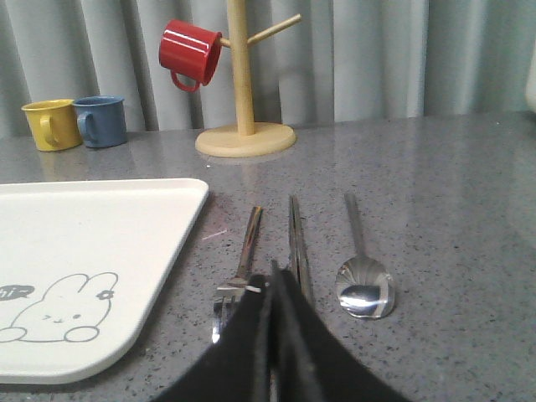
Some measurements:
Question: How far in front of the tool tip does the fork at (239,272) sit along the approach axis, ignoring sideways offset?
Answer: Close to 162 millimetres.

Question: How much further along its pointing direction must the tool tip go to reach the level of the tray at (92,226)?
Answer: Around 247 millimetres to go.

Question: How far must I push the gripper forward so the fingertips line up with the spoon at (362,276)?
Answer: About 146 millimetres.

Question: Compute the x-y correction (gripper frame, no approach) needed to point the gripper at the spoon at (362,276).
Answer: In the end effector's frame, pointing the fingers straight at the spoon at (362,276) calls for a shift of 62 millimetres right and 82 millimetres down.

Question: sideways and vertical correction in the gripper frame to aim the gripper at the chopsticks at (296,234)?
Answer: It's 21 millimetres right and 85 millimetres down in the gripper's frame.

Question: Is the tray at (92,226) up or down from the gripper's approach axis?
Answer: In the gripper's frame, the vertical direction toward the tray at (92,226) is down.

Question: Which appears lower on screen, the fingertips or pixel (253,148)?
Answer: In the picture, the fingertips appear lower than pixel (253,148).

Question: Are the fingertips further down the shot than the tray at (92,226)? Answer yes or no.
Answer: Yes.

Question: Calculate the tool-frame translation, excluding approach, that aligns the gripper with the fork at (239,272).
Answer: In the tool frame, pointing the fingers straight at the fork at (239,272) calls for a shift of 23 millimetres left and 90 millimetres down.

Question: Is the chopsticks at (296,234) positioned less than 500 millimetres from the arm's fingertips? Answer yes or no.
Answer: Yes

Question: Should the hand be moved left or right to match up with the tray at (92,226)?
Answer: The answer is left.

